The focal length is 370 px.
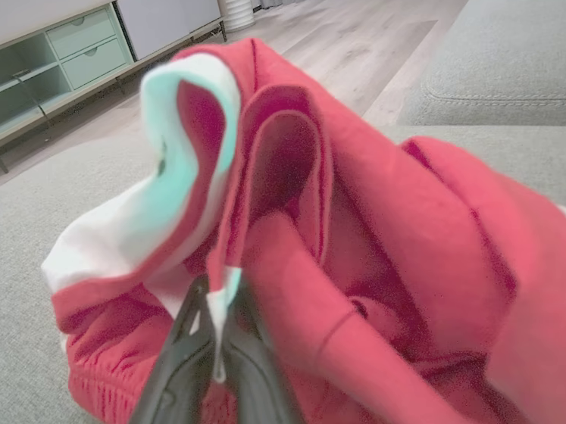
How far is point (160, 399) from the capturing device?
5.9cm

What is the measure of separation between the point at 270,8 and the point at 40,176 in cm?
379.6

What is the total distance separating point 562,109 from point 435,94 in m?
0.118

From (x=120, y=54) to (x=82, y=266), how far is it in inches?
92.19

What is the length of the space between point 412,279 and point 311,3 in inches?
146.06

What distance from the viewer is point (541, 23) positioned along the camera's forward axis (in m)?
0.488

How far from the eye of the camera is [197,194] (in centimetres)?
9.0

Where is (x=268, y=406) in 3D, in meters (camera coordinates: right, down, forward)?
(-0.002, 0.032, 0.059)

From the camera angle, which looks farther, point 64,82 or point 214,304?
point 64,82

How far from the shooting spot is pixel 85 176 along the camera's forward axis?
35.2 cm

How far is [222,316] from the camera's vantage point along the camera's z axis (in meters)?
0.079

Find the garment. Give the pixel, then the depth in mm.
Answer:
(395, 256), 95 mm

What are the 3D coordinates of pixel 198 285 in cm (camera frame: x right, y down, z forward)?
(-2.0, 1.8, 8.7)

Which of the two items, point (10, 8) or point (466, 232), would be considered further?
point (10, 8)

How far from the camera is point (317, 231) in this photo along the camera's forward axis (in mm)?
96

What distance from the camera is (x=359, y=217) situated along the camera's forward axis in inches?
4.11

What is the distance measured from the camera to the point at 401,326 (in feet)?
0.337

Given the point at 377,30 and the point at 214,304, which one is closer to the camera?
the point at 214,304
